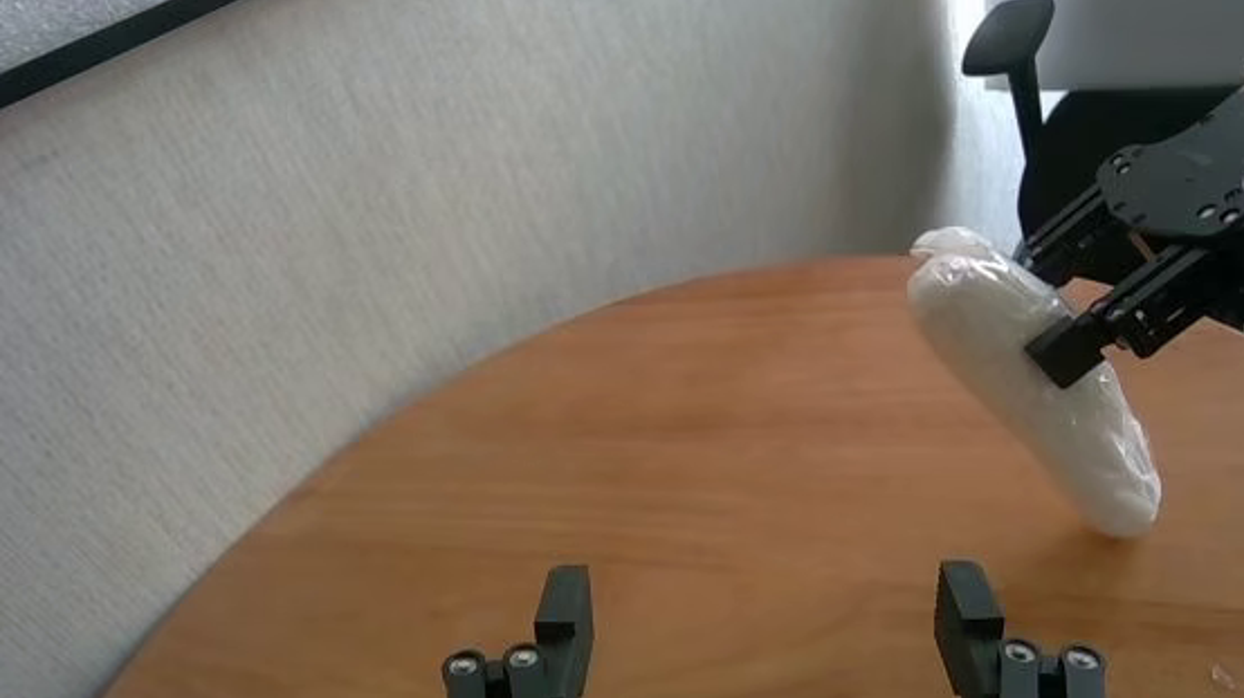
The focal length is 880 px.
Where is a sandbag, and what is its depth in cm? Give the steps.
Location: (1036, 378)
Opposite edges: (919, 238), (1159, 505)
Size in the image = √((1159 − 919)² + (505 − 238)²) = 359 px
Real size ≈ 13.4 cm
Distance = focal length × real size / size in the image = 880 × 13.4 / 359 = 32.8 cm
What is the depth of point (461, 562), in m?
0.422
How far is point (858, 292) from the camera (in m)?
0.507
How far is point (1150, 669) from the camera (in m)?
0.295
